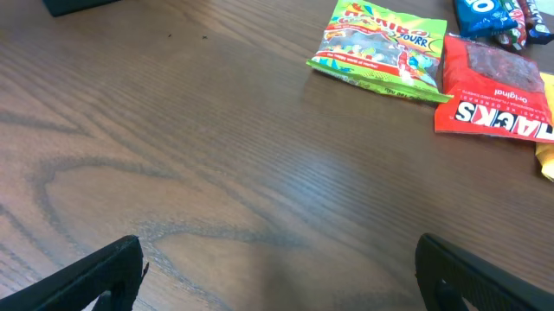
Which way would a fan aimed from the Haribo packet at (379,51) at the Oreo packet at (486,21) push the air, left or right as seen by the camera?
right
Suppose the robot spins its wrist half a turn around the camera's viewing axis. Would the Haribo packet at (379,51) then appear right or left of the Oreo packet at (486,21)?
right
